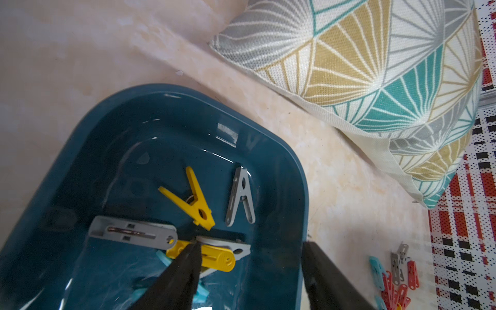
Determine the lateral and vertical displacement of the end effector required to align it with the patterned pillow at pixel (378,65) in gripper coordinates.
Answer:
10.6 centimetres to the right, 8.4 centimetres up.
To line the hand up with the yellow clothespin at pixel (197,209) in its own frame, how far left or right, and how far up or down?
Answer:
4.6 centimetres to the left, 2.1 centimetres down.
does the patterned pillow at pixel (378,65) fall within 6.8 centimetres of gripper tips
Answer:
No.
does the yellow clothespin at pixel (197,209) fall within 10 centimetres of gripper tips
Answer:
Yes.
